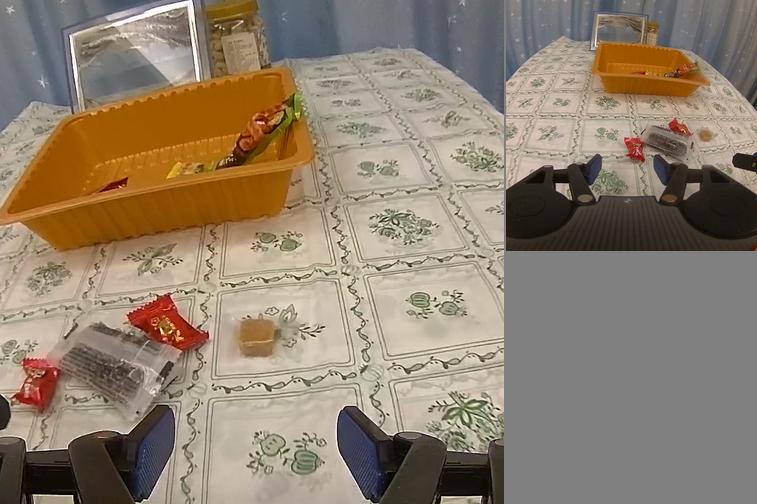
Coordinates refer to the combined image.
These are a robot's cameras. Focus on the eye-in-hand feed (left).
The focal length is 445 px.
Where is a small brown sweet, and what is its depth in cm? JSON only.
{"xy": [256, 339], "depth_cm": 26.1}
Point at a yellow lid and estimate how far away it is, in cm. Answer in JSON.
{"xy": [233, 9], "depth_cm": 52.3}
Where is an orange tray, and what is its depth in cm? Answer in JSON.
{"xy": [151, 226], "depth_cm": 36.1}
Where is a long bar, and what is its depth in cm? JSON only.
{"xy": [267, 128], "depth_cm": 33.9}
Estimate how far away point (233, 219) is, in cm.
36.4
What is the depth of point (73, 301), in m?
0.332
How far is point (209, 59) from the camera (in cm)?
52.3
